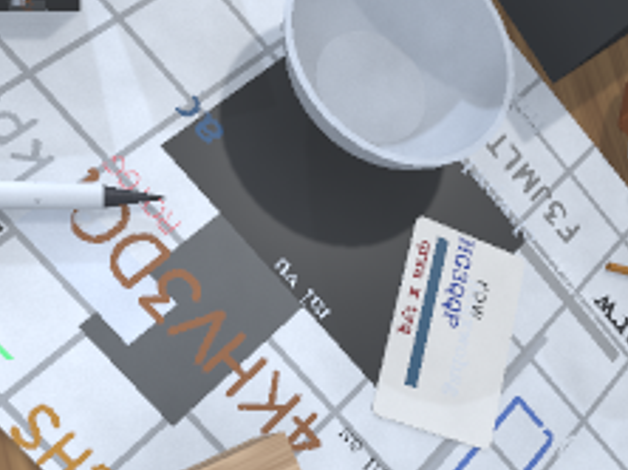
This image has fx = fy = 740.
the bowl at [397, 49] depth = 13.0 inches
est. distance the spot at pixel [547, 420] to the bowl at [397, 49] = 6.7 inches
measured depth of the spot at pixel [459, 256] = 12.3 inches
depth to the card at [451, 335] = 11.8 inches
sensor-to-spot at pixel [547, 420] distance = 11.9 inches
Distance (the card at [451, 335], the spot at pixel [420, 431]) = 1.7 inches
